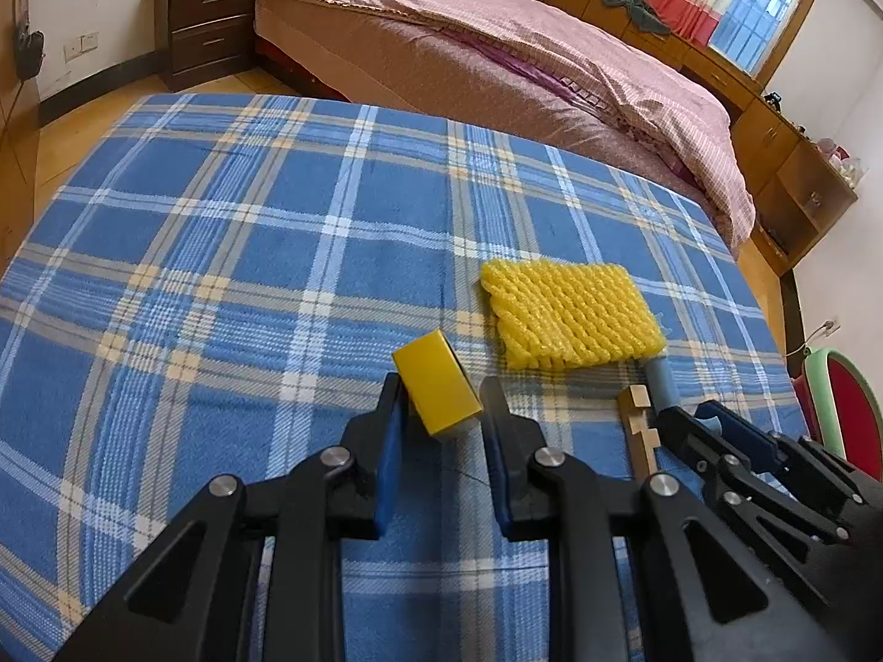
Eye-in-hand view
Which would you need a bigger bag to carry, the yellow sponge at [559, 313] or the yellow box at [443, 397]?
The yellow sponge.
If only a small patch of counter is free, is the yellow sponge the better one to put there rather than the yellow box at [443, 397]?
No.
